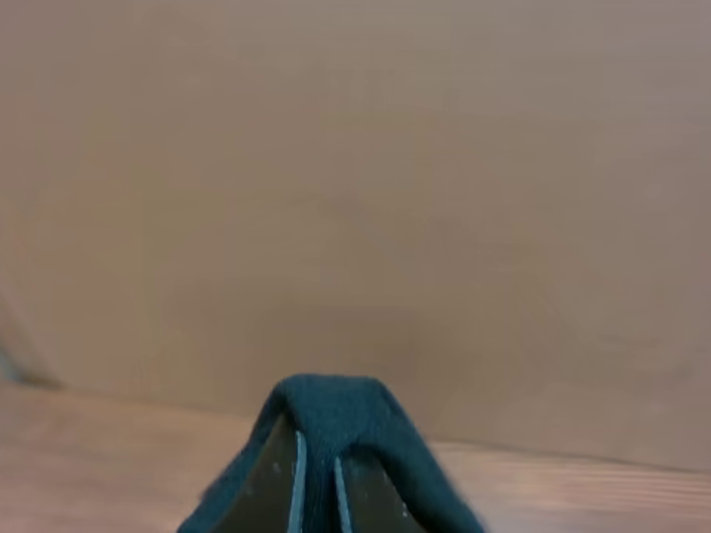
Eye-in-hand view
What's the straight distance from the spot at (x=496, y=102) over to the spot at (x=707, y=391)? Measure in millimetres.
Answer: Roughly 456 millimetres in a straight line.
Compare the spot at (x=707, y=391) with the spot at (x=381, y=483): which one is closer to the camera?
Answer: The spot at (x=381, y=483), it seems.
Measure the spot at (x=199, y=148) to the spot at (x=141, y=108), straight line. Measure in millimetres.
Answer: Somewhere around 56 millimetres.
